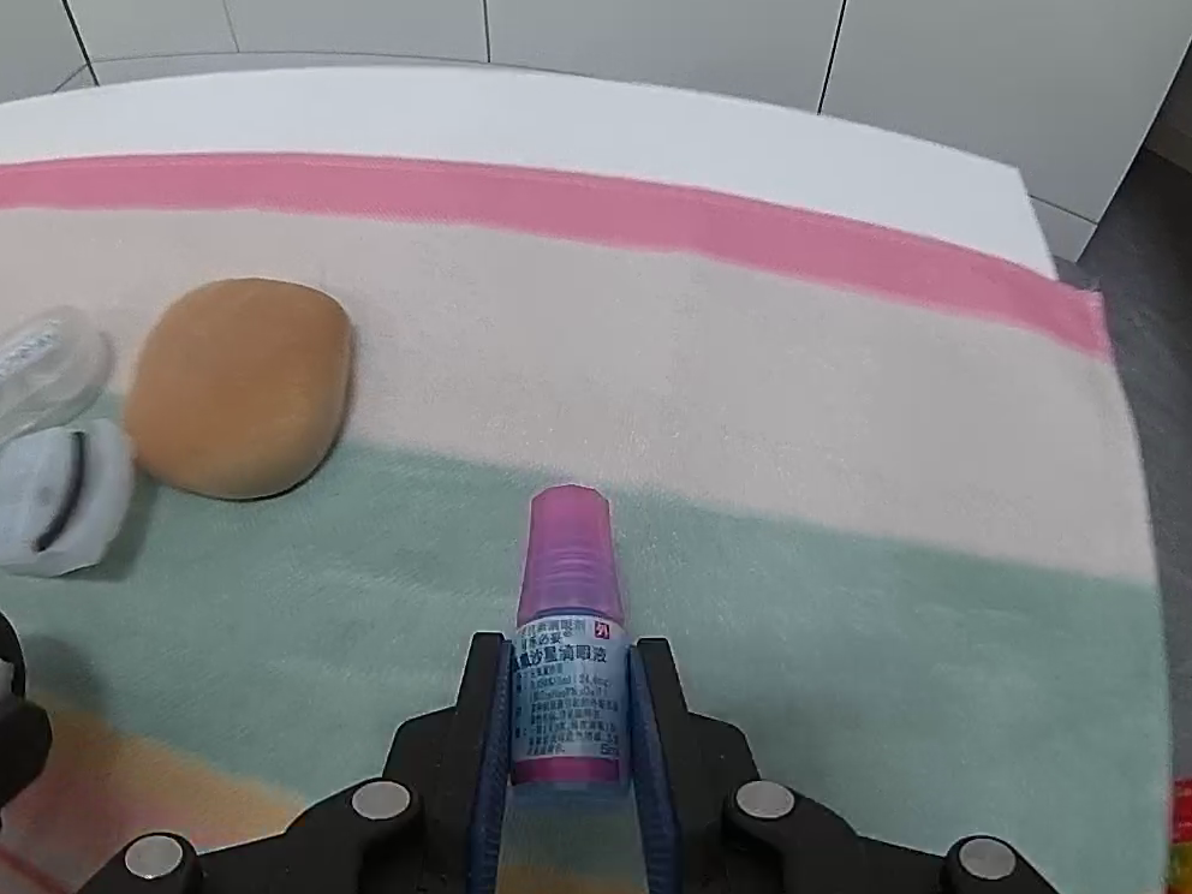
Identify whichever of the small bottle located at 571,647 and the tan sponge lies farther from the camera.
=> The tan sponge.
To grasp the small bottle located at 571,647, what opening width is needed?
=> 18mm.
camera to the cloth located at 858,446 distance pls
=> 176mm.
